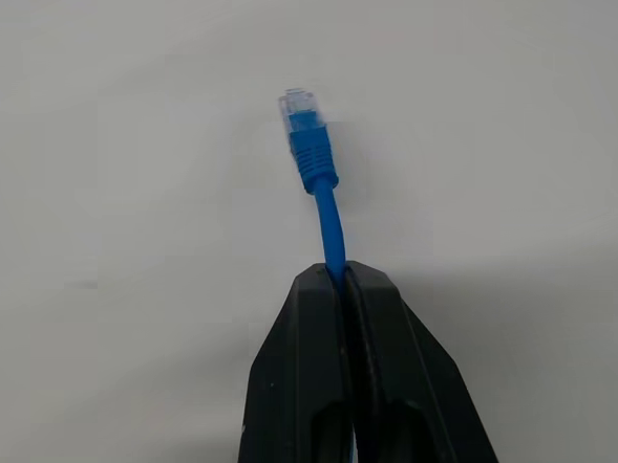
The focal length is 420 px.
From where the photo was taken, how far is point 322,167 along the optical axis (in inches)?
4.01

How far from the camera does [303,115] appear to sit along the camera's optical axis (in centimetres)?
11.3

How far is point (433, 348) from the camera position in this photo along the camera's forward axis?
0.07m

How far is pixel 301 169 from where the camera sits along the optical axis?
109 mm

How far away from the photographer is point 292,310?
0.249 ft

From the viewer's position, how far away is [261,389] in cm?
6.3

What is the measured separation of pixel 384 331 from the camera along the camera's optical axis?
70mm

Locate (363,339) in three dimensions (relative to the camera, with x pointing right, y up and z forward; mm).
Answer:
(9, -18, 70)

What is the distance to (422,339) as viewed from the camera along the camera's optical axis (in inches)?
2.77

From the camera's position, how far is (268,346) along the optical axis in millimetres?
70

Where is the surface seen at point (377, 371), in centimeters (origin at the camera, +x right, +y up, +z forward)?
(1.1, -2.2, 6.4)
